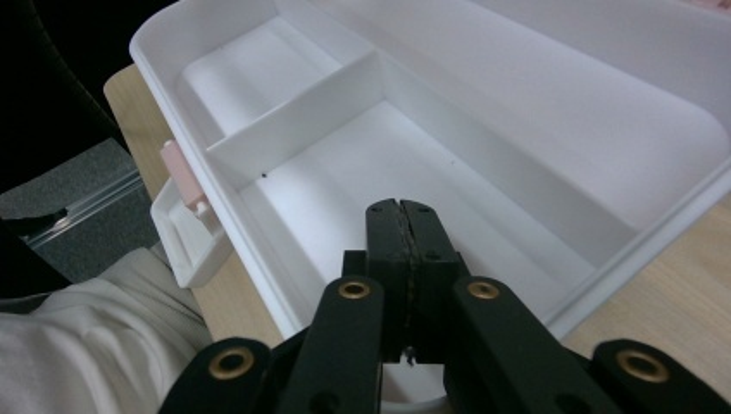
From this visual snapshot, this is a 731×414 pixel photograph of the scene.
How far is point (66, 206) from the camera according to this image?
1145 millimetres

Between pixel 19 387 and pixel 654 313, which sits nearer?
pixel 654 313

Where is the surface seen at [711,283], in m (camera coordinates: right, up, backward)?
(0.178, -0.040, -0.192)

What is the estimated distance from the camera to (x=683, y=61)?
130 mm

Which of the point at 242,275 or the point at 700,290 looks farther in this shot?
the point at 242,275

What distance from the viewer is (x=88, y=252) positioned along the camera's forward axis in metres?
1.033

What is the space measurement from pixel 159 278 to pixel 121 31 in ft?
2.296

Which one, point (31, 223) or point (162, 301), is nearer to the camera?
point (162, 301)

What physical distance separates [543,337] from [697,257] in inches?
8.38

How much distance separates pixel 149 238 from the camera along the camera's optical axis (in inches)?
40.05

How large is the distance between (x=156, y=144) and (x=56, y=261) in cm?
99.7

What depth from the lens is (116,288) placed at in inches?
12.44

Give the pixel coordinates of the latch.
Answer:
(185, 185)

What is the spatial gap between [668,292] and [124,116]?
1.473 feet

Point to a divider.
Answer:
[293, 121]

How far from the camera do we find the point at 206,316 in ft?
0.762

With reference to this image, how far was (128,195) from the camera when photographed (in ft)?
3.664

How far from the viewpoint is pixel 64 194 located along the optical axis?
1.174m

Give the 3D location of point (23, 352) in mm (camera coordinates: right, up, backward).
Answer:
(-220, -94, -241)
